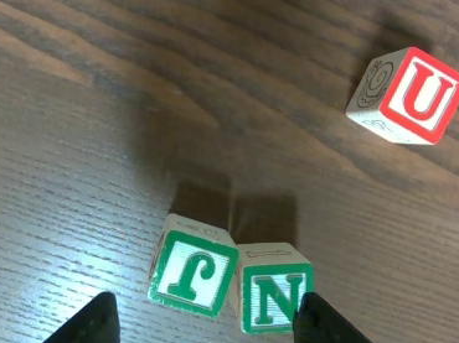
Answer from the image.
The lateral offset of the cube at (x=194, y=265) from the gripper fingertips is 3 mm to the left.
Aligning the TCP with the block at (x=403, y=104) requires a shift to the right.
Only counting the approach direction, the block at (x=403, y=104) is forward of the fingertip plane by 86 mm.
In the wrist camera image, pointing straight at the block at (x=403, y=104) requires the gripper to move up.
Along the camera's viewing axis, the cube at (x=194, y=265) is 158 mm out.
